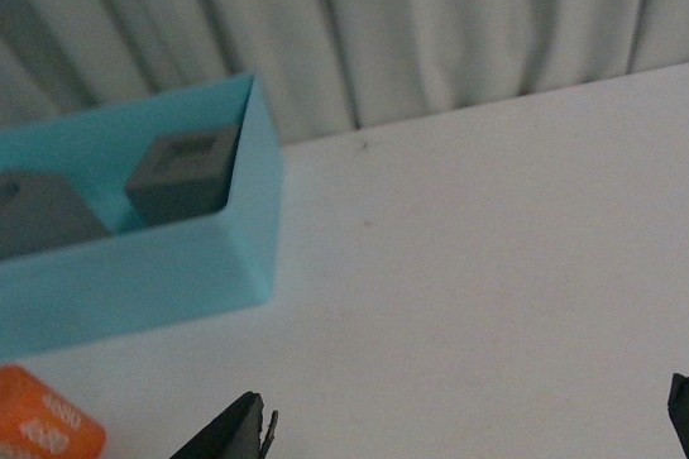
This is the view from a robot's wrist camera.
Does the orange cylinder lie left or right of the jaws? left
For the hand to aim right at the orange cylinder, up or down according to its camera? down
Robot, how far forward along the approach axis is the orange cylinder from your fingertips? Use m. approx. 0.149 m
